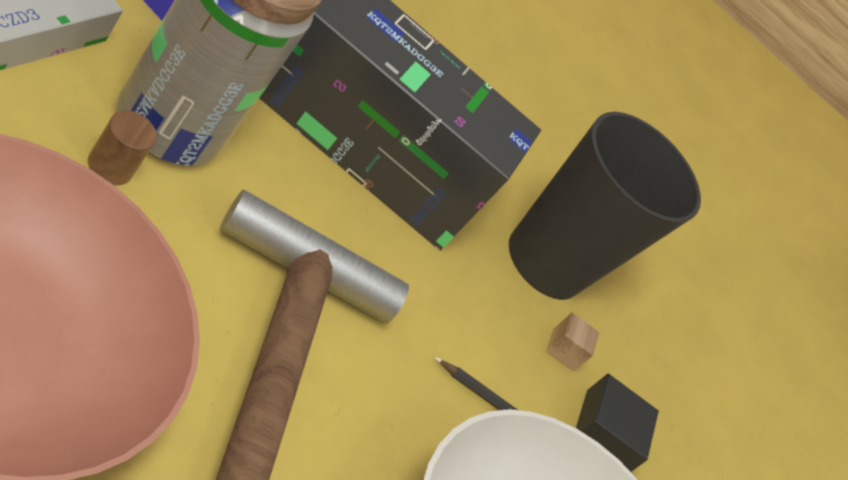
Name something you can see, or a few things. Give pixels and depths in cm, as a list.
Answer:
- box (400,114): 78.8 cm
- cup (599,211): 80.1 cm

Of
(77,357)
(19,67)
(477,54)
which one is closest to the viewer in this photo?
(77,357)

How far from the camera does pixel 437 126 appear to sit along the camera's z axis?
2.569 feet

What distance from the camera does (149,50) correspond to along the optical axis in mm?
715

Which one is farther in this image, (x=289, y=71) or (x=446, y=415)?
(x=289, y=71)

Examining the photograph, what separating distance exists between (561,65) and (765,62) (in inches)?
12.03

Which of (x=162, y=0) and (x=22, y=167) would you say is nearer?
(x=22, y=167)

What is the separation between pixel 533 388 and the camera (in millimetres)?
805

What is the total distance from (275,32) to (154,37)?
80 mm

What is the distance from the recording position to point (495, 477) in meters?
0.716

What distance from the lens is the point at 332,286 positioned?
74.2 cm

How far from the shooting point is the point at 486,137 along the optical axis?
795mm

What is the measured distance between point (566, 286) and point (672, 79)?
351 millimetres

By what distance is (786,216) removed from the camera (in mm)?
1106

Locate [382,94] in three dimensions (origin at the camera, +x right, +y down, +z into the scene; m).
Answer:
(-0.025, -0.087, 0.786)

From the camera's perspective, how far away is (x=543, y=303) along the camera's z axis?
85.9 cm

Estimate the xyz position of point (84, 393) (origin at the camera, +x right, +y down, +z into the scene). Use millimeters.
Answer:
(-161, 73, 621)

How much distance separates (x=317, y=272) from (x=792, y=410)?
0.404 metres
